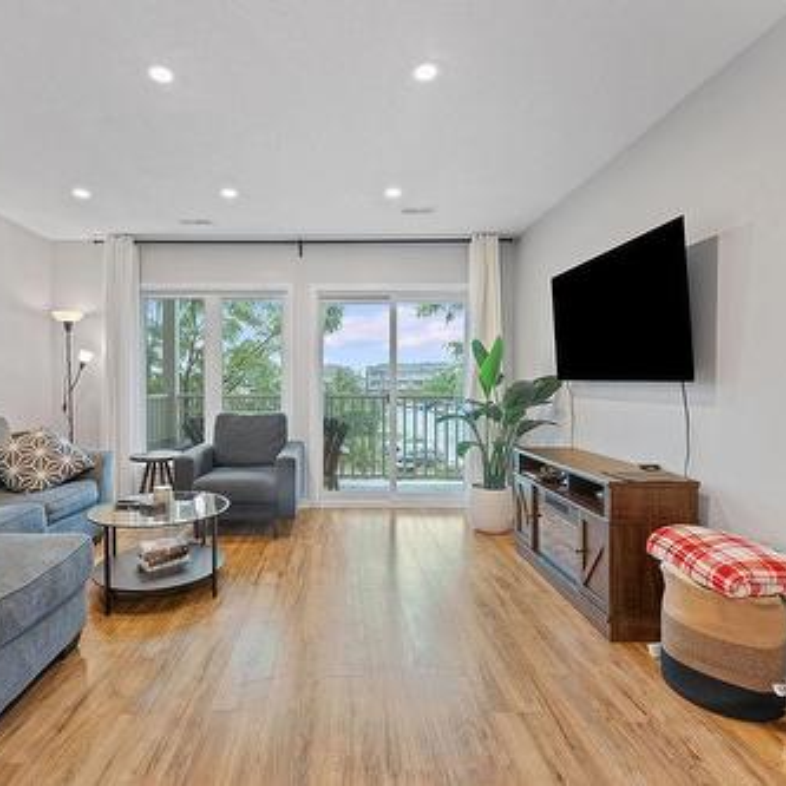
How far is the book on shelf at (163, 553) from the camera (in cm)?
300.0
